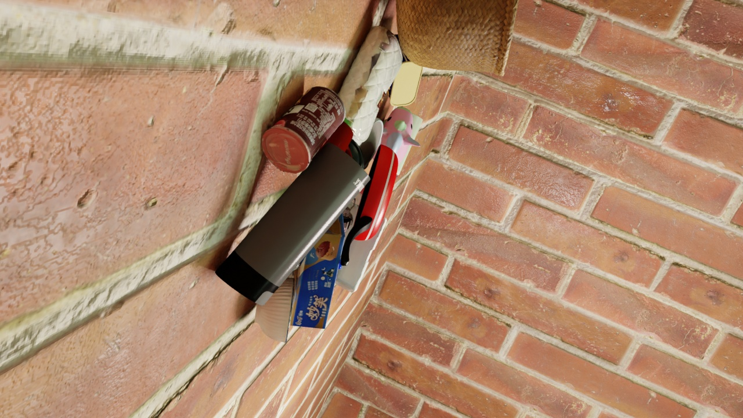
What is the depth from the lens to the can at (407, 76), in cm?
108.9
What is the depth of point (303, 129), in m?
0.704
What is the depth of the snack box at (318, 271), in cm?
100.2
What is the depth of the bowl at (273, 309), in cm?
97.4
